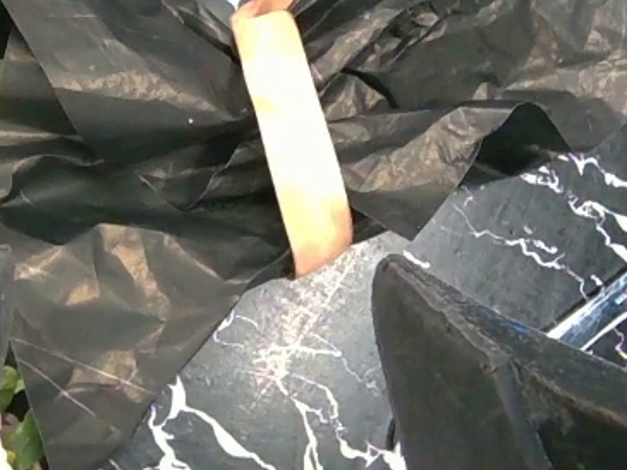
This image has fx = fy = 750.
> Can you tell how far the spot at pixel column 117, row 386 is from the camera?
About 28.1 cm
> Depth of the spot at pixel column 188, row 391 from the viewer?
About 36.3 cm
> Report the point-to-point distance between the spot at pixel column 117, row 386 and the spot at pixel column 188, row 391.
About 8.6 cm
